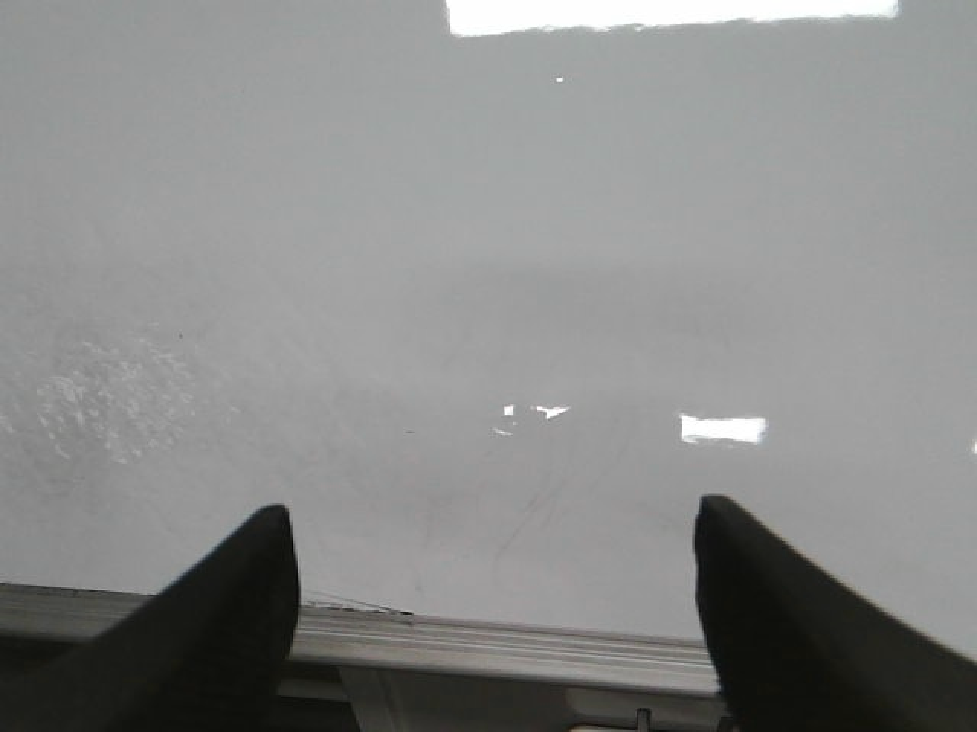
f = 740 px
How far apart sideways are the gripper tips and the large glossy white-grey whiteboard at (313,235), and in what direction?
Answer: left 2.7 inches
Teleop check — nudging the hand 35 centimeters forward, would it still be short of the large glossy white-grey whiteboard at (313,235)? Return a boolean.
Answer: false
